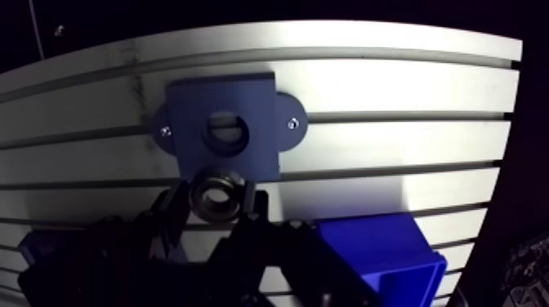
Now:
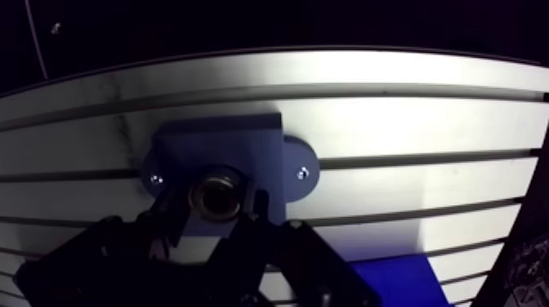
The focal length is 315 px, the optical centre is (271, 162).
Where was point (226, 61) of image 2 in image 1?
[229, 29]
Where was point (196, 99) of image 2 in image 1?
[203, 61]
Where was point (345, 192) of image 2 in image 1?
[332, 145]
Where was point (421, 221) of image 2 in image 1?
[403, 178]
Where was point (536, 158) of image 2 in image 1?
[509, 122]
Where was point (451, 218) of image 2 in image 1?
[432, 177]
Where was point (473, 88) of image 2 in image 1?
[442, 54]
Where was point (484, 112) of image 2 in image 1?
[453, 75]
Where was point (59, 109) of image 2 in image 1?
[81, 72]
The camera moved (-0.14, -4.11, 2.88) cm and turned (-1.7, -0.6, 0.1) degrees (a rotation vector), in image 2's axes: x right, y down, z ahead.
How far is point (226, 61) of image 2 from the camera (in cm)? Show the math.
Same point in image 1: (229, 29)
Lens distortion: too large to triangulate
Depth ≈ 17.1 cm
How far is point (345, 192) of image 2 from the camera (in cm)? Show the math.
Same point in image 1: (332, 145)
Lens distortion: small
Without the rotation = (332, 145) rotated by (1.7, 0.6, -0.1) degrees = (336, 135)
Shift in y = 135 - 192 = -57 px
Pixels from centre = 135 - 162 = -27 px
Depth = (focal length × move down - pixels from centre × move ahead) / shift = (315 × (-4.11) - (-27) × 2.88) / (-57) = (-1294.65 - (-77.76)) / (-57) = -1216.89 / (-57) = 21.3 cm
